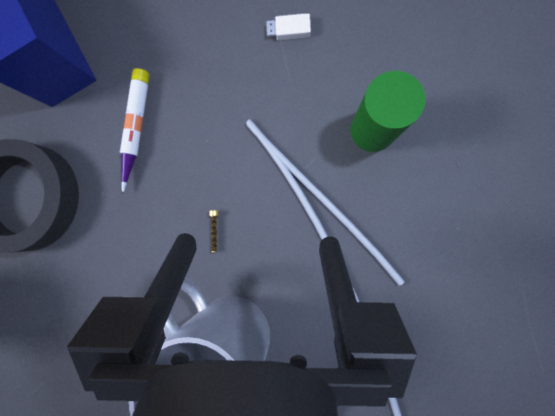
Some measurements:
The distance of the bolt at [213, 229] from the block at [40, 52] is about 0.205 m.
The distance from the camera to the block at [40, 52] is 0.260 m.
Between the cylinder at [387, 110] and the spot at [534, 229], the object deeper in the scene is the spot at [534, 229].
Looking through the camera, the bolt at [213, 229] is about 0.294 m away.
